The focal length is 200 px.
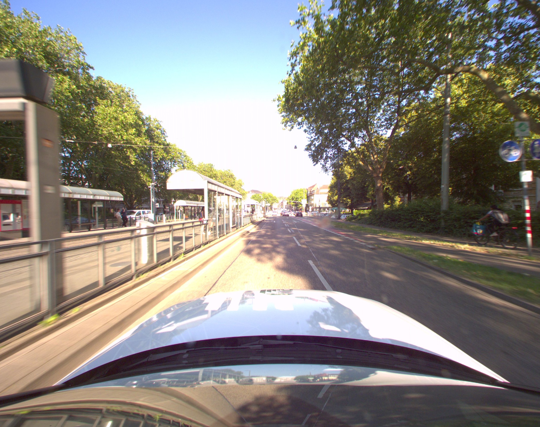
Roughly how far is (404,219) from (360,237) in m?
5.50

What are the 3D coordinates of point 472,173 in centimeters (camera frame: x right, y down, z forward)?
(2007, -385, 2044)

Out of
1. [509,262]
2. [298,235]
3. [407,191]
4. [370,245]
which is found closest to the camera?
[509,262]

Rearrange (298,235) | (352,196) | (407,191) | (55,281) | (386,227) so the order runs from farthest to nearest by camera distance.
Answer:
(352,196)
(407,191)
(386,227)
(298,235)
(55,281)

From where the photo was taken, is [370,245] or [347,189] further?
[347,189]

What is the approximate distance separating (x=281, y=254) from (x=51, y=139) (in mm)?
6136

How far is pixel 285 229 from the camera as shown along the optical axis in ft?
54.8

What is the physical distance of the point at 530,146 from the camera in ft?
18.9

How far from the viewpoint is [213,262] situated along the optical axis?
612 centimetres

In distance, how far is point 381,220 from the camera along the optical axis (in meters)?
18.2

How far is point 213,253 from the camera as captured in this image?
22.2 ft

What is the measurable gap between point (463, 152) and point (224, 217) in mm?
23332

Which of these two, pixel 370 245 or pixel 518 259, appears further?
pixel 370 245

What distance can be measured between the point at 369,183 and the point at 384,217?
7.89 meters

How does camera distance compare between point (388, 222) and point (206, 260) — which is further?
point (388, 222)

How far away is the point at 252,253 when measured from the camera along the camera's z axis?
290 inches

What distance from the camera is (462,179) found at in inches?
834

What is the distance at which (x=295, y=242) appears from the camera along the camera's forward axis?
32.4ft

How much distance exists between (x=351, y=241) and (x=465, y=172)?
1781 centimetres

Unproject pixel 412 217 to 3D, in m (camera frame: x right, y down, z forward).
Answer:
(9.63, 0.36, 13.99)

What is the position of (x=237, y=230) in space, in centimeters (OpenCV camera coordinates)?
(-245, 121, 1354)

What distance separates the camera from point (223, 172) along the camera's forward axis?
7745 centimetres

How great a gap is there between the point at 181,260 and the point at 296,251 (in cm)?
402
